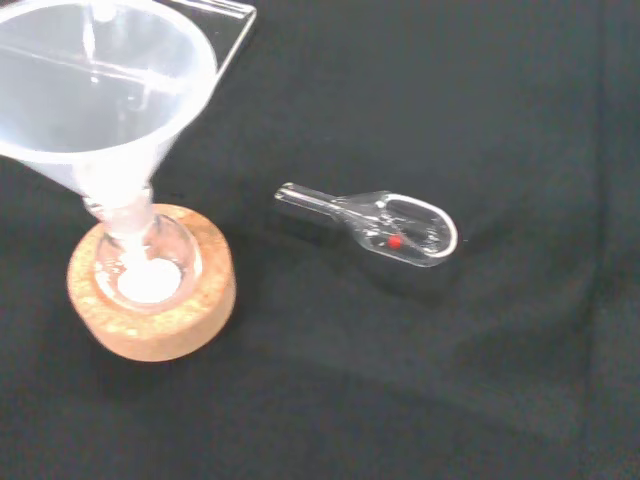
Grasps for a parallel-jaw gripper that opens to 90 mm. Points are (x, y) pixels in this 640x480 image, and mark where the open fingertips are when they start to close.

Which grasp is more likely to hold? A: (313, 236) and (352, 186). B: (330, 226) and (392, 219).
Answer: A

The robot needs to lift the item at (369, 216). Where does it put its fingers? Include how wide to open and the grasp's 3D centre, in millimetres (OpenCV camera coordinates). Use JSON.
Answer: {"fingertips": [[346, 257], [379, 187]], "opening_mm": 55, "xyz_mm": [24, -12, 359]}

